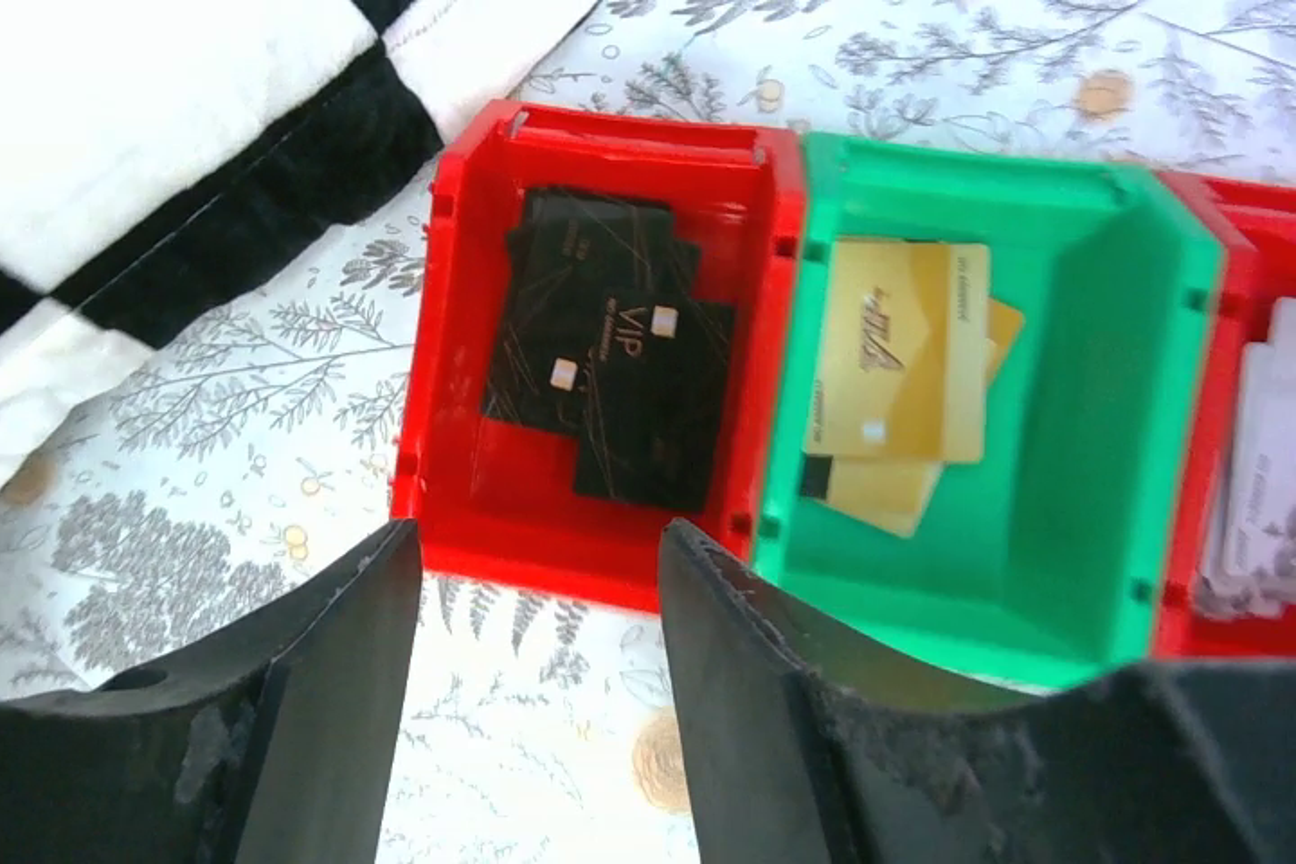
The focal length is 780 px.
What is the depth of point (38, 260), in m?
0.26
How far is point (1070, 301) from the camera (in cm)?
29.0
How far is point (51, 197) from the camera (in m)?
0.24
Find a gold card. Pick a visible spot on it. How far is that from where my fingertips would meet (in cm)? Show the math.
Where the fingertips would meet: pixel (536, 537), depth ≈ 14.9 cm
Gold card: pixel (895, 409), depth ≈ 30.7 cm
Ahead = object depth - fingertip depth = 30.7 - 14.9 = 15.8 cm
Right of the fingertips ≈ 14.1 cm
Down from the fingertips ≈ -3.1 cm
Straight-line distance = √(ahead² + right² + down²) = √(15.8² + 14.1² + (-3.1)²) = 21.4 cm
